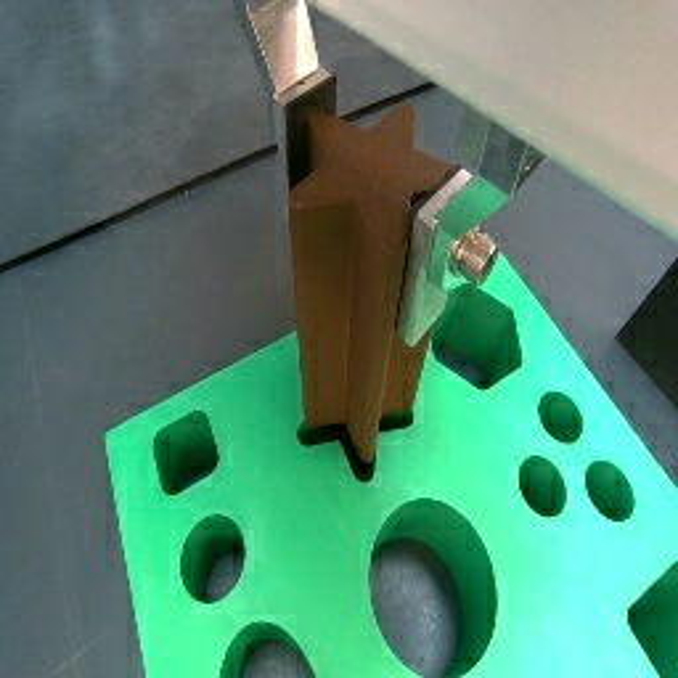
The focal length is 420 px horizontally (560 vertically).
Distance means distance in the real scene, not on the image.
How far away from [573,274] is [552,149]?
0.29 m

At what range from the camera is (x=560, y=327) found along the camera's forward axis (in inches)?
11.42

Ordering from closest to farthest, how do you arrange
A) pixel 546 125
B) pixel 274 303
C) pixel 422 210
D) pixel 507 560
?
pixel 546 125, pixel 422 210, pixel 507 560, pixel 274 303

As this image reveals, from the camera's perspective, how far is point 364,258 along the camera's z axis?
5.04 inches

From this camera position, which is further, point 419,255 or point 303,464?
point 303,464

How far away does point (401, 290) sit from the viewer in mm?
128

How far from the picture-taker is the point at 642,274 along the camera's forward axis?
0.32m

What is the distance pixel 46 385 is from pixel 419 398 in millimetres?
228

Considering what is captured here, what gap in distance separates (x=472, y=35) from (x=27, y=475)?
0.891 ft

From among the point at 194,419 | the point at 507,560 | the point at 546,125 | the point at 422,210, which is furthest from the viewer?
the point at 194,419

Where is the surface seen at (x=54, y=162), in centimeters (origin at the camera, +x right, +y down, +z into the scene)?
(-19.9, -9.6, 29.5)

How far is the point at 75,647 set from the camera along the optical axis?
0.20 metres

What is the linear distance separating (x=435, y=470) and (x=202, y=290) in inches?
7.38

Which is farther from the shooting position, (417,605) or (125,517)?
(417,605)

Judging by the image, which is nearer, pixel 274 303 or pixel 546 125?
pixel 546 125

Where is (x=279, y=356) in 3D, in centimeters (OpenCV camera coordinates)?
(-2.7, 0.5, 21.4)

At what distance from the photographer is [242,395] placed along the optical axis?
0.20 m

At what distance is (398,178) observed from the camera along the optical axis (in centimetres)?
12.9

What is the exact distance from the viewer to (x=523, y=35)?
0.204 feet

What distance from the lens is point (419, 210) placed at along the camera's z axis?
116mm

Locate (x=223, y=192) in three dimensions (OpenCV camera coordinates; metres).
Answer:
(-0.087, -0.092, 0.337)

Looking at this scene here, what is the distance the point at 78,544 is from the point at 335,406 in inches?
5.97

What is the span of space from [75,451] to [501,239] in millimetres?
315
